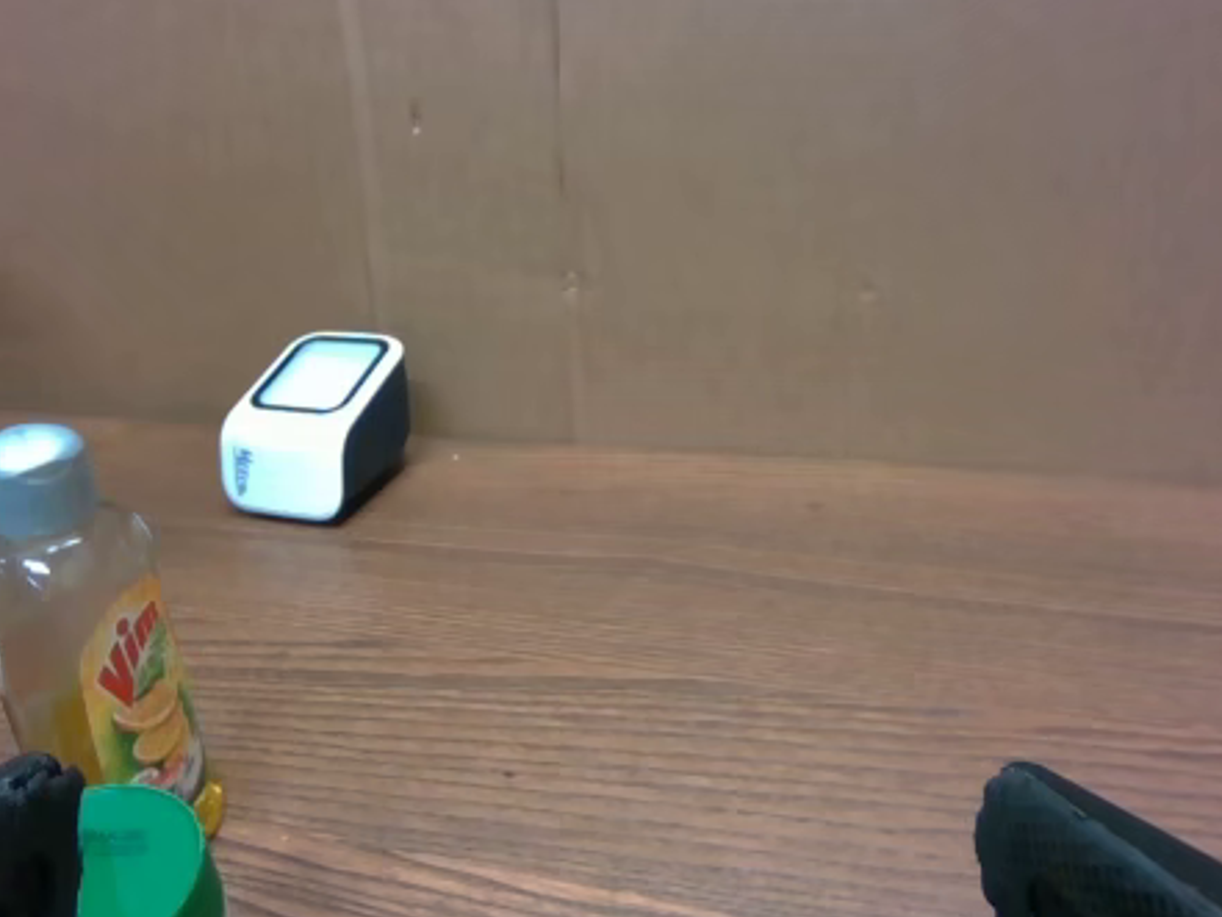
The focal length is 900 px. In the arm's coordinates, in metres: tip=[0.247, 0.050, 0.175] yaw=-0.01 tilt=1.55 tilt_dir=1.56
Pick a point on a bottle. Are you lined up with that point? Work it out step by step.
Bottle: at (70, 608)
Where the gripper would land if lowered straight down: below the image
Gap right in the image ~ -0.151 m
Gap up in the image ~ 0.157 m
Image right, in the arm's axes = (cos(yaw), sin(yaw)) = (cos(-0.01), sin(-0.01)) = (1.000, -0.010)
Image up, in the arm's axes = (-sin(yaw), cos(yaw)) = (0.010, 1.000)
Move = gap right * image right + gap up * image up = -0.151 * (1.000, -0.010) + 0.157 * (0.010, 1.000) = (-0.149, 0.159) m
Goal = tip + move = (0.247, 0.050) + (-0.149, 0.159) = (0.098, 0.209) m
Distance to move = sqrt((-0.149)**2 + 0.159**2) = 0.218 m
Lined up (within 0.02 m)? 0.218 >= 0.02, so no
